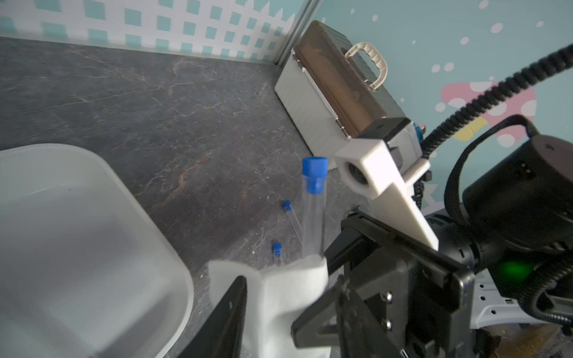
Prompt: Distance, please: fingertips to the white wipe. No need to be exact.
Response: approximately 3cm

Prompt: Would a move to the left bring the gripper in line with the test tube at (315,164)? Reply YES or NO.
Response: NO

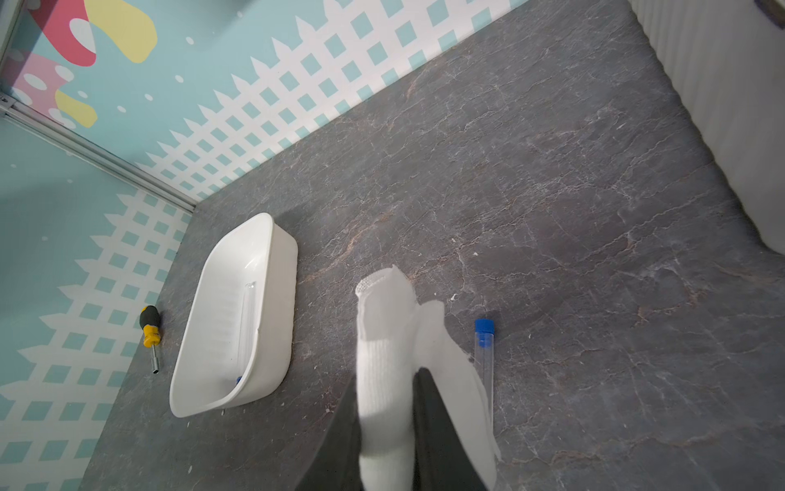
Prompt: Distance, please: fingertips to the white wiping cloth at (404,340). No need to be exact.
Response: approximately 3cm

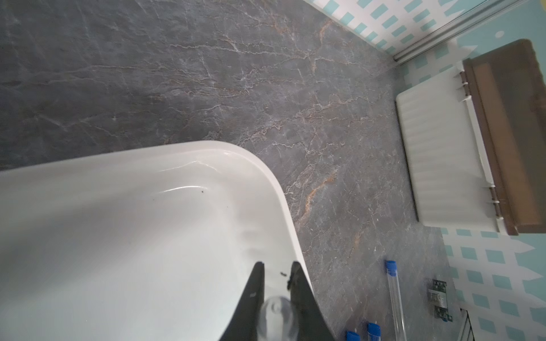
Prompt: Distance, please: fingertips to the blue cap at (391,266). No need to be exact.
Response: approximately 31cm

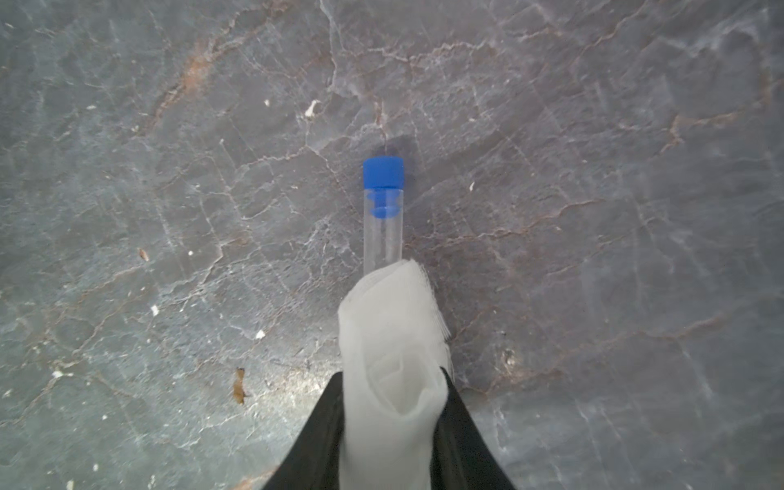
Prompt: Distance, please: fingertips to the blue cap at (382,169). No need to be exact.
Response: approximately 8cm

